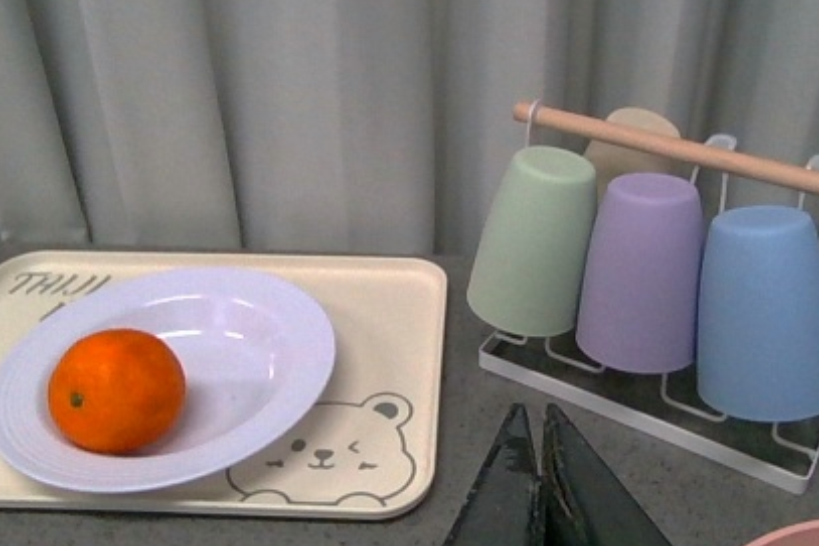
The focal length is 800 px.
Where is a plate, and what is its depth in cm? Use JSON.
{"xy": [252, 339], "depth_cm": 59.9}
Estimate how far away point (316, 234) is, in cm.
71.4
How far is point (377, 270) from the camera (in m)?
0.690
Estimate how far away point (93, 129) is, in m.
0.688
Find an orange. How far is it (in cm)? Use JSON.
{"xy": [117, 385], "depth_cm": 46.0}
